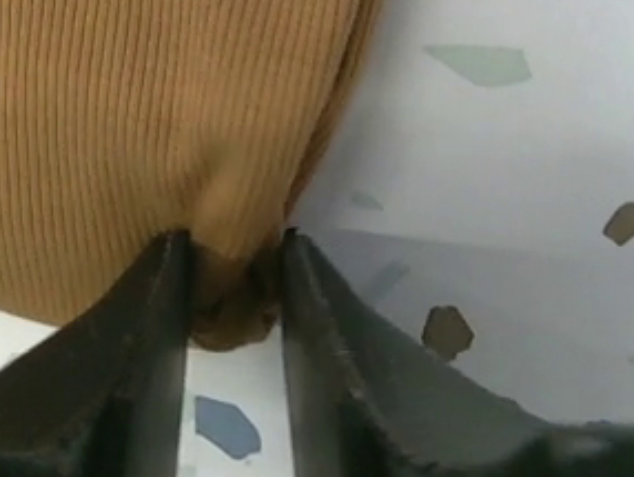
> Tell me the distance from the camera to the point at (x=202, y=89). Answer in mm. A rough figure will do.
128
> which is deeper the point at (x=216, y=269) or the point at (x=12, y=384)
point at (x=216, y=269)
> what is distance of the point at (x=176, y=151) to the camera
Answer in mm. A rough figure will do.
133
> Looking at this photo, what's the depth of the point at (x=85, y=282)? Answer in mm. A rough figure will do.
147
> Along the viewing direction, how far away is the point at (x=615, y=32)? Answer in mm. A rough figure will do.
124
